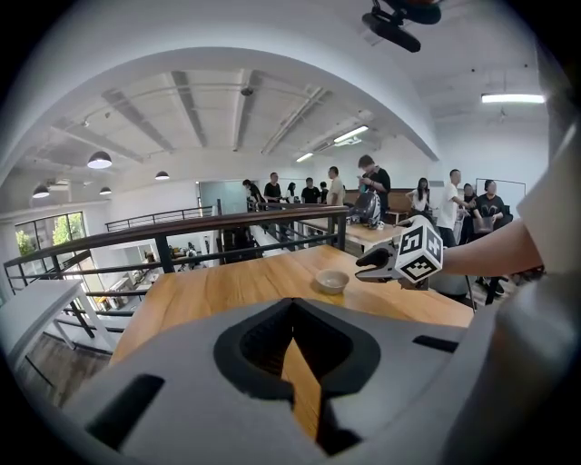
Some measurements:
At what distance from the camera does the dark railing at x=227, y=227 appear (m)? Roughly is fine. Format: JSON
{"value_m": 0.7}
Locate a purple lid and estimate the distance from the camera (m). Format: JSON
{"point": null, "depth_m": null}
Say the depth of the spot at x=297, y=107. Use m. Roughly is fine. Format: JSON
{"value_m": 2.8}
